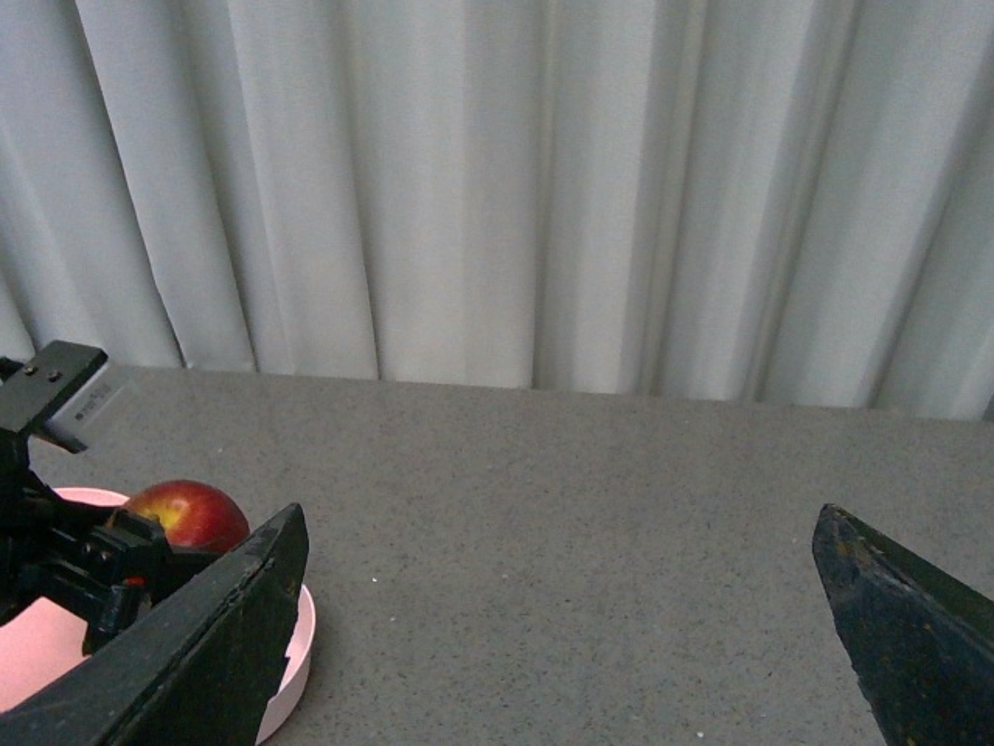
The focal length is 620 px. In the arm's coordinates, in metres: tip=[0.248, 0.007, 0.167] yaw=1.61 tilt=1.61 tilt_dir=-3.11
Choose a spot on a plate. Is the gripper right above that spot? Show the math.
Plate: at (33, 669)
Going straight down, the gripper lands: below the image
Gap right in the image ≈ -0.305 m
Gap up in the image ≈ 0.180 m
Image right, in the arm's axes = (cos(yaw), sin(yaw)) = (cos(1.61), sin(1.61)) = (-0.039, 0.999)
Image up, in the arm's axes = (-sin(yaw), cos(yaw)) = (-0.999, -0.039)
Move = gap right × image right + gap up × image up = -0.305 × (-0.039, 0.999) + 0.180 × (-0.999, -0.039) = (-0.168, -0.312) m
Goal = tip + move = (0.248, 0.007) + (-0.168, -0.312) = (0.080, -0.305) m
Distance to move = √((-0.168)² + (-0.312)²) = 0.354 m
Lined up (within 0.02 m)? 0.354 ≥ 0.02, so no
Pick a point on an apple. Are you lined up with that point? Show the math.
Apple: at (202, 519)
Going straight down, the gripper lands: below the image
Gap right in the image ≈ -0.173 m
Gap up in the image ≈ 0.185 m
Image right, in the arm's axes = (cos(yaw), sin(yaw)) = (cos(1.61), sin(1.61)) = (-0.039, 0.999)
Image up, in the arm's axes = (-sin(yaw), cos(yaw)) = (-0.999, -0.039)
Move = gap right × image right + gap up × image up = -0.173 × (-0.039, 0.999) + 0.185 × (-0.999, -0.039) = (-0.178, -0.180) m
Goal = tip + move = (0.248, 0.007) + (-0.178, -0.180) = (0.070, -0.173) m
Distance to move = √((-0.178)² + (-0.180)²) = 0.253 m
Lined up (within 0.02 m)? 0.253 ≥ 0.02, so no
